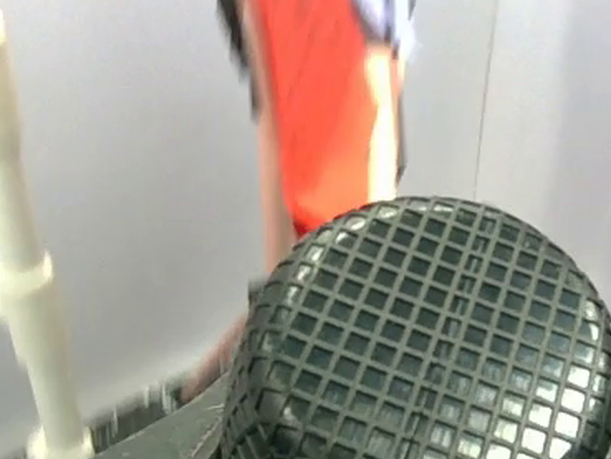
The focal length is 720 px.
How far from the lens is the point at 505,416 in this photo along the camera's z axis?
77mm

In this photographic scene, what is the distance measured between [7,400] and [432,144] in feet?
2.058

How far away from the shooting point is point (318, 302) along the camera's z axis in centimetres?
8.7

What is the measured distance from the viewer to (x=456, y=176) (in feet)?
3.549

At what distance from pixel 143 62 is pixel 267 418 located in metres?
0.691

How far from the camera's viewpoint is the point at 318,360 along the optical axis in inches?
3.25

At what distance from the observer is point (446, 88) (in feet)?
3.270

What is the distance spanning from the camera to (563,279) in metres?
0.087

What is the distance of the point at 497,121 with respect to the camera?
103.7 cm

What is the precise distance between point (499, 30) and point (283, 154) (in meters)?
0.812

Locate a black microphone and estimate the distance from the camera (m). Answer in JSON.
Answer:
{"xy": [423, 373], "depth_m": 0.080}

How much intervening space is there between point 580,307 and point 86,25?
671 mm

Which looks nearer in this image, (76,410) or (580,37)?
(76,410)

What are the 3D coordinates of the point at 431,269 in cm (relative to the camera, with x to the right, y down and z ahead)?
(1.6, 0.5, 8.8)

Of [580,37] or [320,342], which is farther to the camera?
[580,37]

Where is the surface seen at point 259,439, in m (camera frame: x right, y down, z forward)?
(-0.005, 0.023, 0.080)

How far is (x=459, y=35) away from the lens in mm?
969

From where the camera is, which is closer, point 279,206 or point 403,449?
point 403,449
